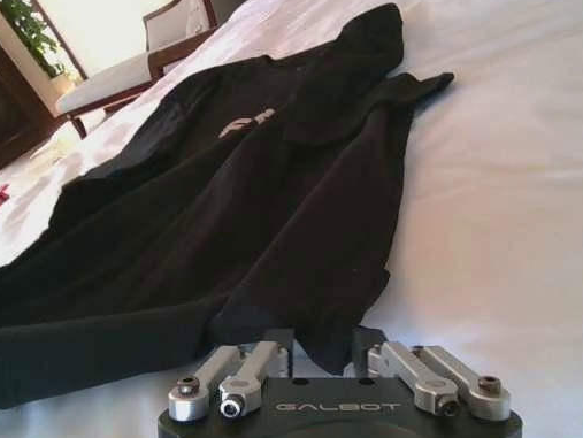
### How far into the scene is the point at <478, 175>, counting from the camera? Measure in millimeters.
~300 millimeters.

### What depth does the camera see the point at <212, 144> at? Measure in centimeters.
~56.1 centimeters.

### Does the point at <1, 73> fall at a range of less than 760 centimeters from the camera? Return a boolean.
True

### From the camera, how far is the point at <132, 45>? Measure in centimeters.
~400.3 centimeters.

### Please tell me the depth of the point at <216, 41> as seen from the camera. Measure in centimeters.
~117.7 centimeters.

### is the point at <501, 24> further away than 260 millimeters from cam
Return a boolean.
True

